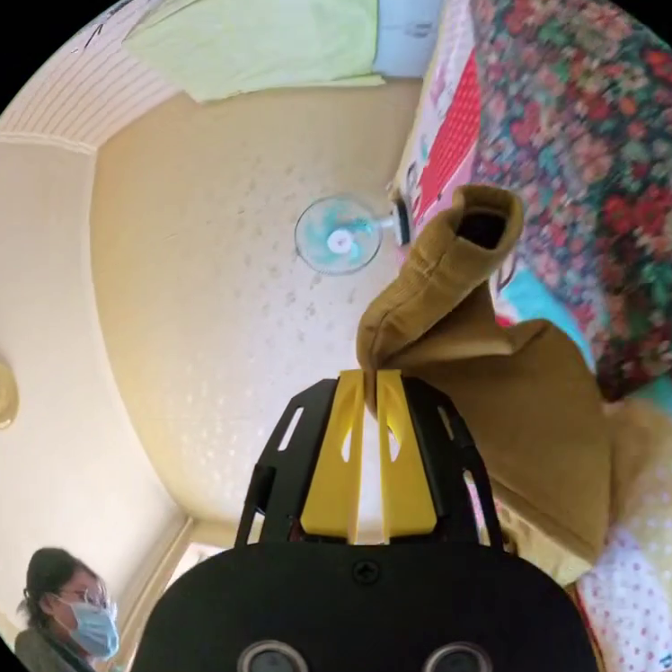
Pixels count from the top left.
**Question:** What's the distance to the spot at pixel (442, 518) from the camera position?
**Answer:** 5.0 centimeters

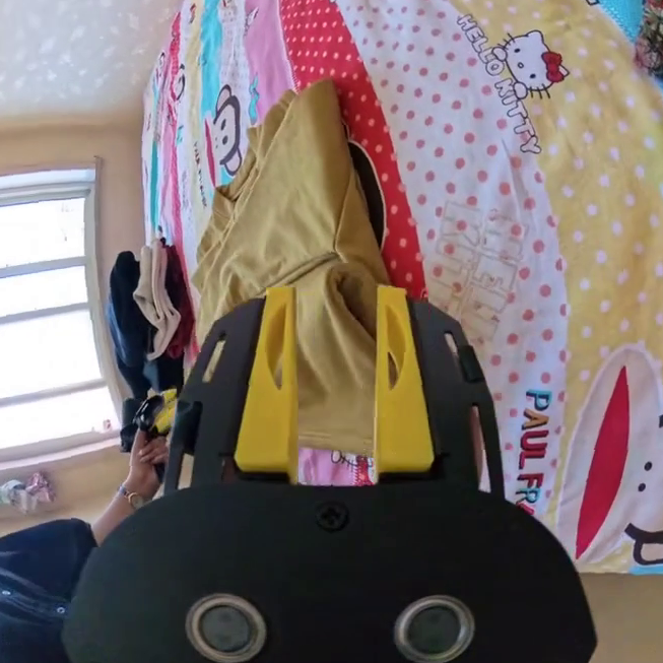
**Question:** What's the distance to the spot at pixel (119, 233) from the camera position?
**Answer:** 157.6 centimeters

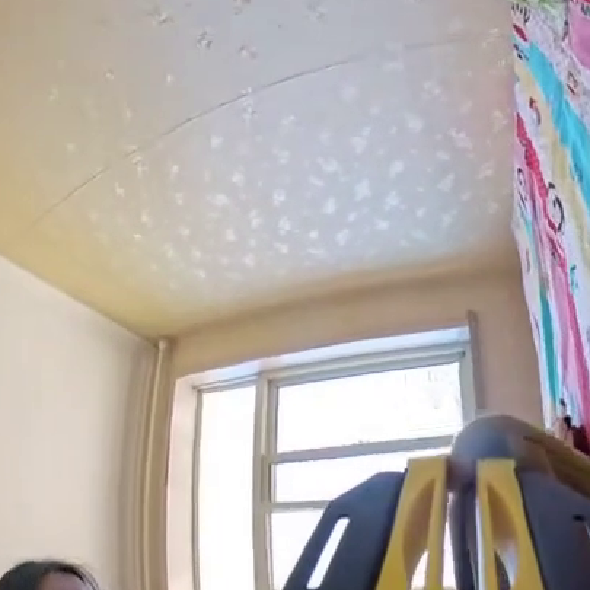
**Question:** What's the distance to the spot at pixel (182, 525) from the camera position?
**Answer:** 284.0 centimeters

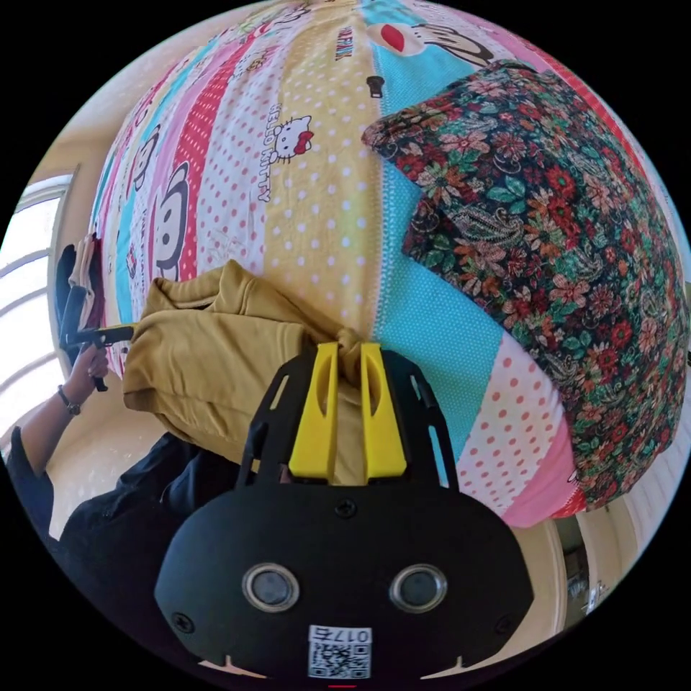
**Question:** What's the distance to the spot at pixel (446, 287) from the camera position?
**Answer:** 15.5 centimeters

